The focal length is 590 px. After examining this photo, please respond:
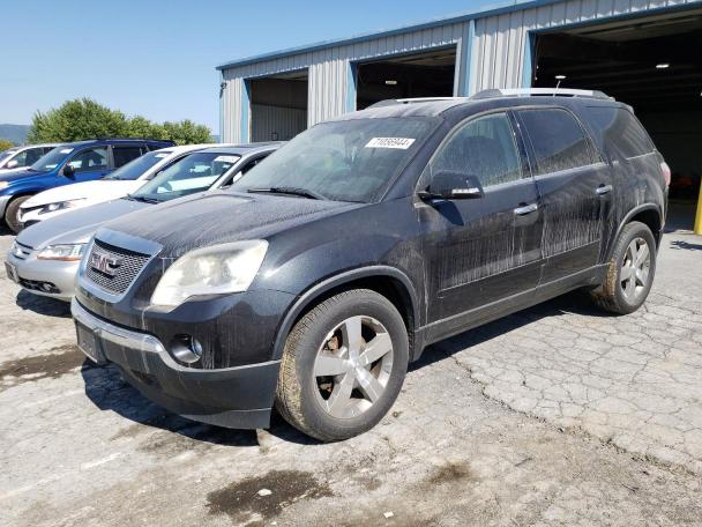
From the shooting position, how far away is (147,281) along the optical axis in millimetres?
2861

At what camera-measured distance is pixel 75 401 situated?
365 cm

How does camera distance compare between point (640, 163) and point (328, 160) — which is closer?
point (328, 160)

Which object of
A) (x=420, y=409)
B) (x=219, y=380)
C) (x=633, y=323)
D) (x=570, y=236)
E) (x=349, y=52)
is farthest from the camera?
(x=349, y=52)

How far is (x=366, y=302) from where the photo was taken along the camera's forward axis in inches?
118

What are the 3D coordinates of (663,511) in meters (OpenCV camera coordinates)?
(1.31, 1.04, 2.46)

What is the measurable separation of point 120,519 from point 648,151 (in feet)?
16.0

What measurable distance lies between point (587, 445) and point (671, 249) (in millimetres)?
7061

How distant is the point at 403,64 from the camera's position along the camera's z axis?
17625mm

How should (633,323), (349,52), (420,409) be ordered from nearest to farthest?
(420,409) → (633,323) → (349,52)

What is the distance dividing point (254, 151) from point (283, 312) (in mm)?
3847

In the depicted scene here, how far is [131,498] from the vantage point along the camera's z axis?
8.57ft

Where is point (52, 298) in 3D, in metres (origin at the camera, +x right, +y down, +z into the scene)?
(-2.79, 0.33, 5.51)

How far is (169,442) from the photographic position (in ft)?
10.2

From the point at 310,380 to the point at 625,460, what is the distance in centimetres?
158

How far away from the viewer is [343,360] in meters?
2.97

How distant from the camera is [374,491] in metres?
2.63

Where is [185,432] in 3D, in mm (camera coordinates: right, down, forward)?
(-910, 929, 3229)

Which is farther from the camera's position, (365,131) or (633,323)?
(633,323)

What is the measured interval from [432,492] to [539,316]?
3.00 metres

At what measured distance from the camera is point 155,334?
2.75 metres

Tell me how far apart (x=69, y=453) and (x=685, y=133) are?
33.0 meters

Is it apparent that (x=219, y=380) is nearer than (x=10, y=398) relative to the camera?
Yes
